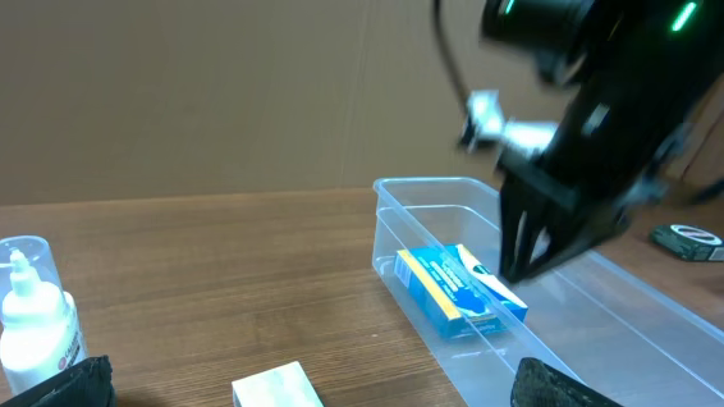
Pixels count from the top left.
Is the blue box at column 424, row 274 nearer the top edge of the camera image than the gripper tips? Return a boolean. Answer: True.
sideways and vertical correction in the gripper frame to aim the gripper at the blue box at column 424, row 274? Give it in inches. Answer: The sideways and vertical offset from the gripper's axis to the blue box at column 424, row 274 is 4 in to the right and 5 in down.
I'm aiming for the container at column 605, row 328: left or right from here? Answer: Right, I think.
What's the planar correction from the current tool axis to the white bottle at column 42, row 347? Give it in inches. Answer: Shift 5 in to the left and 3 in down.
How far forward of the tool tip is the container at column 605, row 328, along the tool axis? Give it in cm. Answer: About 19 cm.
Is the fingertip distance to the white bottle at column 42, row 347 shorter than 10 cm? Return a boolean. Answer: False
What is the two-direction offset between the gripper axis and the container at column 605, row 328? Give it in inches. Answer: The in-plane displacement from the gripper axis to the container at column 605, row 328 amounts to 9 in to the right and 5 in down.
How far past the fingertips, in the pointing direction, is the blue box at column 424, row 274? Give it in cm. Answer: The blue box at column 424, row 274: 24 cm.
